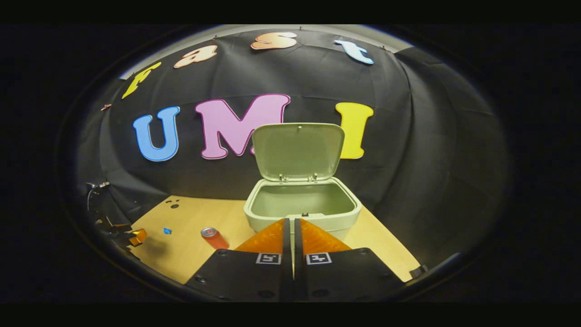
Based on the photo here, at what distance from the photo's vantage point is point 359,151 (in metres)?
0.601

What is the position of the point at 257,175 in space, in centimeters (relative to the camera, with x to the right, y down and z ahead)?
(-14.3, 4.1, 61.1)

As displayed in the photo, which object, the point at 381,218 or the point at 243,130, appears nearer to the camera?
the point at 243,130

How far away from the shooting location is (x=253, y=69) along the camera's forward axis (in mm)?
398

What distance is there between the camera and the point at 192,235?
422 mm

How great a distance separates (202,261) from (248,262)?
458 mm

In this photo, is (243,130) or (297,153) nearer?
(297,153)

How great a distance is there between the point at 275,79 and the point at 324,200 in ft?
1.616

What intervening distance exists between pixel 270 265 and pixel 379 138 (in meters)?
0.707

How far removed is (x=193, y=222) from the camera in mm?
512

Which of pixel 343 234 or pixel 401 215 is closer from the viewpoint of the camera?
pixel 343 234

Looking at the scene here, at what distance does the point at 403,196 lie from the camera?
657mm

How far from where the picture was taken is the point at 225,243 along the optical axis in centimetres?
38.9

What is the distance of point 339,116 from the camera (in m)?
0.511

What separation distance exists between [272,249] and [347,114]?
57.2 cm

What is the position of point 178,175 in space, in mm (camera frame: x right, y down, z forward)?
(-561, 43, 558)

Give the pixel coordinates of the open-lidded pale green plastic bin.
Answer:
(303, 214)

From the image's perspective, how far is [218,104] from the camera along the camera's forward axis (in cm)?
43.4
